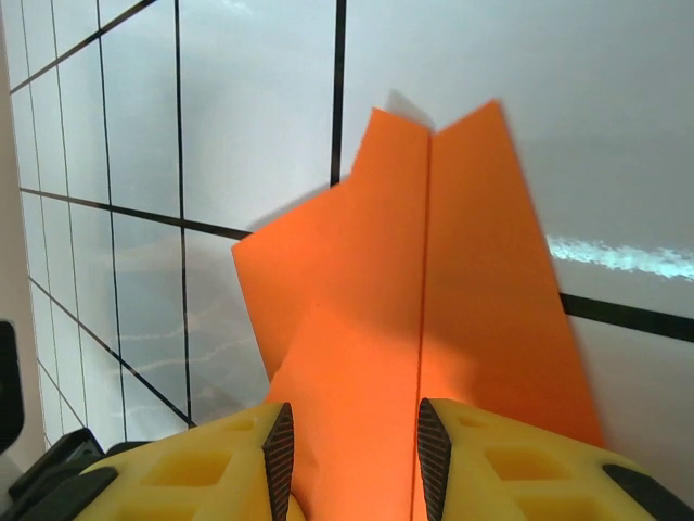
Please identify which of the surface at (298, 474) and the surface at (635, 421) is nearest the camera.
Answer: The surface at (635, 421)
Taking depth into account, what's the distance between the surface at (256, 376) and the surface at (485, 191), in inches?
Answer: Around 4.5 in
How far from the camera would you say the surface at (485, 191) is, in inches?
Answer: Around 3.6 in
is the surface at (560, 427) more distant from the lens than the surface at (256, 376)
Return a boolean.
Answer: False
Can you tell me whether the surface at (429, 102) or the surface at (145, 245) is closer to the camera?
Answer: The surface at (429, 102)
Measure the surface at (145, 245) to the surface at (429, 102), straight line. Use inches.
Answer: Around 7.3 in
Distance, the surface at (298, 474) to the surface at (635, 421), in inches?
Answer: Around 4.4 in
